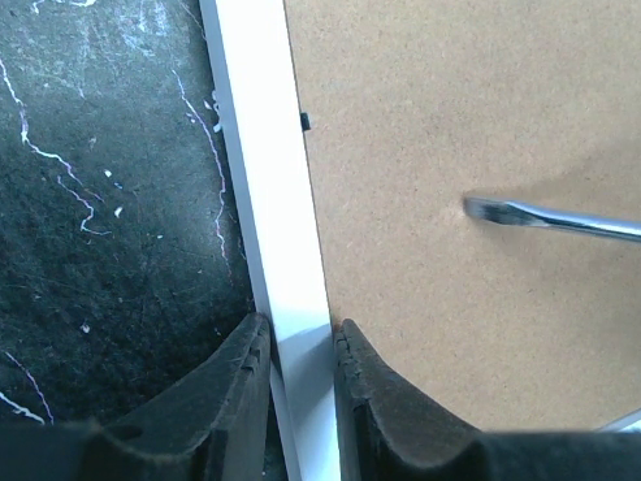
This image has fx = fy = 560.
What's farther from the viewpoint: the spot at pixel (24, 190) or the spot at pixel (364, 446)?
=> The spot at pixel (24, 190).
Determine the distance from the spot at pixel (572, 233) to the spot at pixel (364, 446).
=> About 127 mm.
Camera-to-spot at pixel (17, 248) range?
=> About 125 mm.
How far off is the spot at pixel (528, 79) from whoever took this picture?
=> About 163 mm.
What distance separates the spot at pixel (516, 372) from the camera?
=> About 184 mm.
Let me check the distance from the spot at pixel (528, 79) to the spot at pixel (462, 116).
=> About 25 mm.
